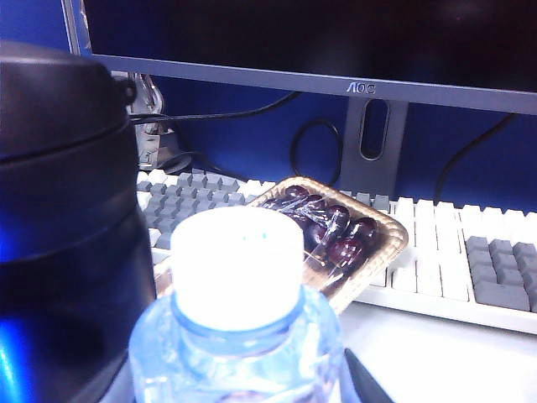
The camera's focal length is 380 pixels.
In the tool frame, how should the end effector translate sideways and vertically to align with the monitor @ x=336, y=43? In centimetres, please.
5.5 cm right, 2.6 cm up
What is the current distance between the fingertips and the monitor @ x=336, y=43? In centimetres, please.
28.6 cm
